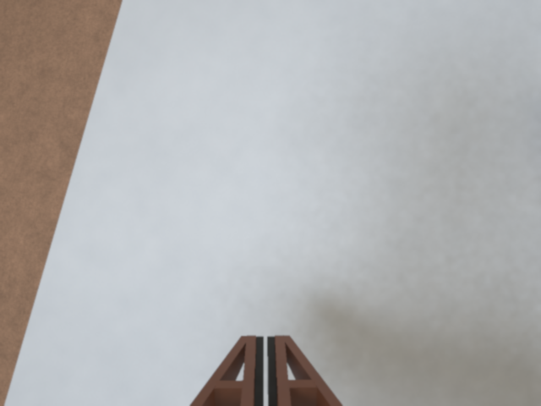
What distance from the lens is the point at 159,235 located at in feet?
0.69

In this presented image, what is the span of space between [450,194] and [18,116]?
152.4 centimetres

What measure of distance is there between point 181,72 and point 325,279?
4.96 inches

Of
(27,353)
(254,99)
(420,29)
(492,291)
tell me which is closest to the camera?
(492,291)

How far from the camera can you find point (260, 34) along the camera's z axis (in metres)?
0.21

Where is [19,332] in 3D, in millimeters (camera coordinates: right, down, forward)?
(-738, 382, 1258)

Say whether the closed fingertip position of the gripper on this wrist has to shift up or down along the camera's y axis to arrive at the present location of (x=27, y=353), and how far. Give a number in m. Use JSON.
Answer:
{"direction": "down", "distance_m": 0.040}

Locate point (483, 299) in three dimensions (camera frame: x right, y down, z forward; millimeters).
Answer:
(80, 36, 160)

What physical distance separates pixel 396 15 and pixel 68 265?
0.660 feet

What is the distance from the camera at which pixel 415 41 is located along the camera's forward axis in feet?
0.59

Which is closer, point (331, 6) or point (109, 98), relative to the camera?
point (331, 6)

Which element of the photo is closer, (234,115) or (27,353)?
(234,115)

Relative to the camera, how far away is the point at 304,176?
7.44 inches

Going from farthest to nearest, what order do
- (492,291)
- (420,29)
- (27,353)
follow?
(27,353), (420,29), (492,291)

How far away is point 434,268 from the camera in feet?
0.55

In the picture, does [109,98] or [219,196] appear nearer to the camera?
[219,196]

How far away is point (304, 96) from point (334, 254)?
0.07 metres

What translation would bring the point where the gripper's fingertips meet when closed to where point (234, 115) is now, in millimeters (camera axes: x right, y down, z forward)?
(-16, -81, 83)

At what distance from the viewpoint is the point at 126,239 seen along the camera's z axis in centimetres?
21.5

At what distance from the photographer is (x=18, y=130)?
1370mm

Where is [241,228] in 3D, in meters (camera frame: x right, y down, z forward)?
(-0.013, 0.012, 0.195)

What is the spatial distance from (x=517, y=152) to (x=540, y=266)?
43 millimetres

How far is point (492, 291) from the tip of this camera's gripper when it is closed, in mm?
93

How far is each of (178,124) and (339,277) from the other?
10.8cm

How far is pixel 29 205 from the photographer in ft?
4.31

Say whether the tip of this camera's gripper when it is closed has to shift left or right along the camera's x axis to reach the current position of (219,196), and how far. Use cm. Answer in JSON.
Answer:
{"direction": "left", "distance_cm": 2.3}

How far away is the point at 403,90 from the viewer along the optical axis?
7.09 inches
